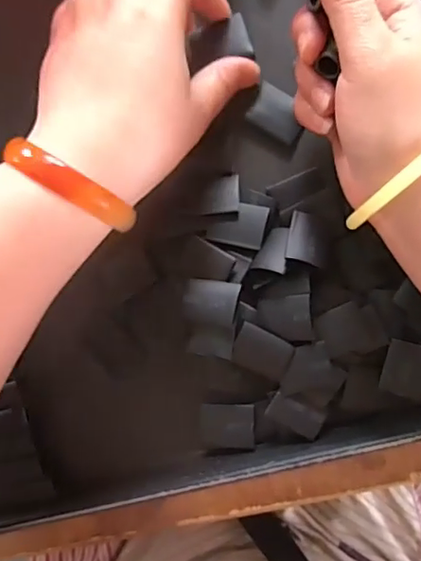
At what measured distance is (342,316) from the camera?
0.297m

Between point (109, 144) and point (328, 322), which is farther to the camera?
point (328, 322)

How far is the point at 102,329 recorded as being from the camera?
337mm

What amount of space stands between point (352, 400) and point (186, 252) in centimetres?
12.7

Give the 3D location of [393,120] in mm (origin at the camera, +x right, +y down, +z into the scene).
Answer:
(75, -65, 217)

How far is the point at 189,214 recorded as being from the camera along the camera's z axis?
1.027 ft

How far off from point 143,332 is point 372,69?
0.623ft

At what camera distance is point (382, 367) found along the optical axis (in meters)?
0.298

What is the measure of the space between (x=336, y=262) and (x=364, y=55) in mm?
115

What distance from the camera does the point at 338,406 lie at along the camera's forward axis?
299mm

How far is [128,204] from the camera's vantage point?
26.4 cm

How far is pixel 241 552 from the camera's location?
39.4cm

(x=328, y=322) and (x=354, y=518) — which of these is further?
(x=354, y=518)

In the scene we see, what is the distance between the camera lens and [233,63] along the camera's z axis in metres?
0.298

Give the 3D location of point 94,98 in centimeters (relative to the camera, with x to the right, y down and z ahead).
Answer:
(-4.8, -7.8, 25.2)

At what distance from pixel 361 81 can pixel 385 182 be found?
4.2 centimetres

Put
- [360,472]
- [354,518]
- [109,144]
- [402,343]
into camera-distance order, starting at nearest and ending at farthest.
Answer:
[109,144]
[402,343]
[360,472]
[354,518]

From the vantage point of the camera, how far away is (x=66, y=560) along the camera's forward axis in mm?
443

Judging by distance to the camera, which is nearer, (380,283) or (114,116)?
(114,116)

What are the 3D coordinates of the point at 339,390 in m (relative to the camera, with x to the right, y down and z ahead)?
(0.074, 0.063, 0.298)

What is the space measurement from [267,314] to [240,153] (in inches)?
3.67

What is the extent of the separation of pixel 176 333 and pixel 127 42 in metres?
0.151

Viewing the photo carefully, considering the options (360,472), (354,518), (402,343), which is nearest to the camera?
(402,343)
